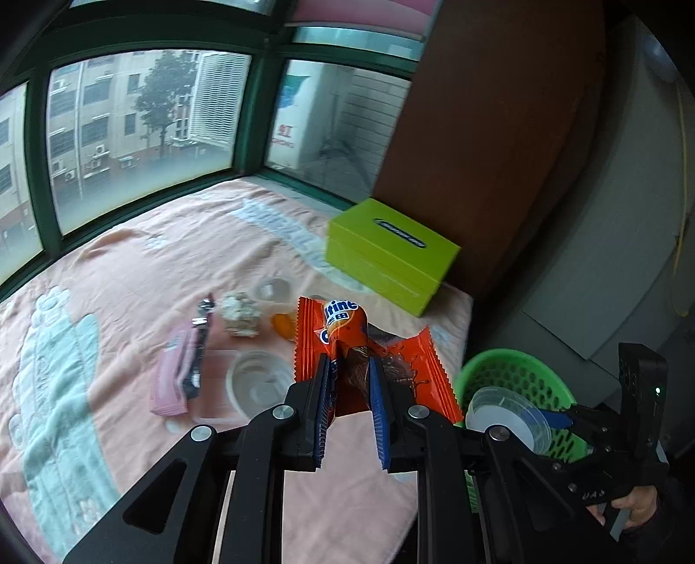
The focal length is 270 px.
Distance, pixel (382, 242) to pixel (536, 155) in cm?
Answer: Approximately 33.3cm.
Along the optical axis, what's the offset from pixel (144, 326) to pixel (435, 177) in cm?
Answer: Close to 16.1cm.
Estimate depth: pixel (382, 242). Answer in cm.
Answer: Around 42.2cm.
